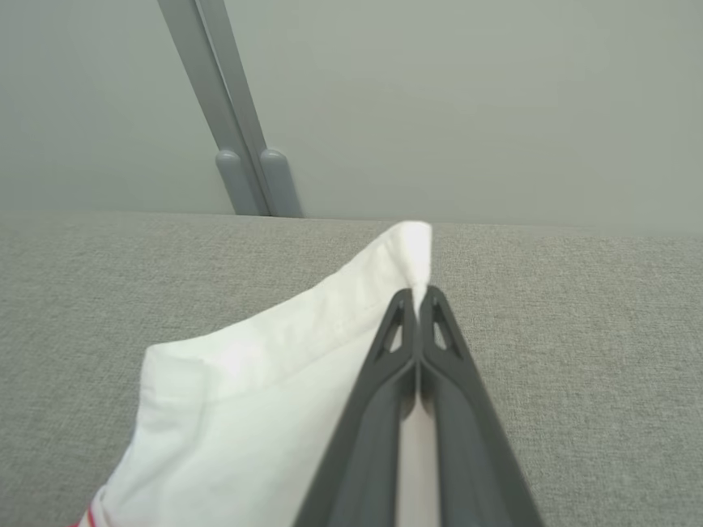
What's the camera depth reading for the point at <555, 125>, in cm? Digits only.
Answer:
50.8
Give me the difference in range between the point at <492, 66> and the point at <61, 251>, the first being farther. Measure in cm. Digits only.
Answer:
16.4
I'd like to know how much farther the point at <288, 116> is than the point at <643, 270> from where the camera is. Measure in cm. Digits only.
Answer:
31.7
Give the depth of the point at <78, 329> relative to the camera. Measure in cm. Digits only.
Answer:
24.4
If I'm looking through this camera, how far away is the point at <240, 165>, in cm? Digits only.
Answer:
62.6
